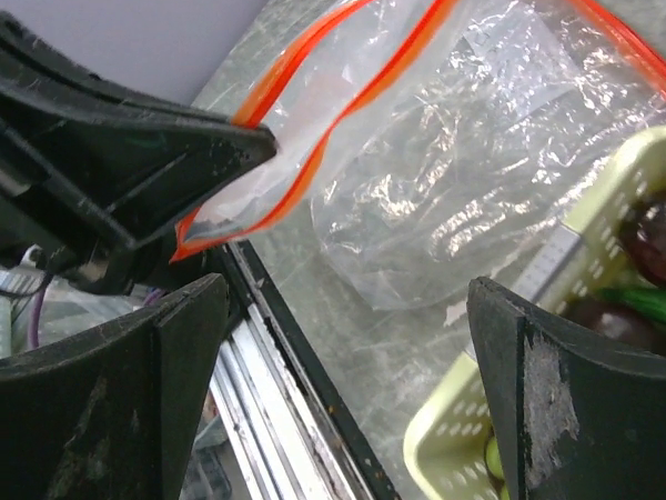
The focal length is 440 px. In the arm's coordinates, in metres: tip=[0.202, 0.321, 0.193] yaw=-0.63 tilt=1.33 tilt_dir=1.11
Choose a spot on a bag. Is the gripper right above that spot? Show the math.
Bag: pixel (466, 157)
Spot straight below the gripper: (511, 345)
Gap right in the image ≈ -0.015 m
Gap up in the image ≈ 0.146 m
Image right, in the arm's axes = (cos(yaw), sin(yaw)) = (cos(-0.63), sin(-0.63)) = (0.808, -0.589)
Image up, in the arm's axes = (-sin(yaw), cos(yaw)) = (0.589, 0.808)
Move = gap right × image right + gap up × image up = -0.015 × (0.808, -0.589) + 0.146 × (0.589, 0.808) = (0.074, 0.127) m
New position = tip + move = (0.202, 0.321) + (0.074, 0.127) = (0.276, 0.448) m
Distance to move = √(0.074² + 0.127²) = 0.147 m
Lined up (within 0.02 m)? 0.147 ≥ 0.02, so no
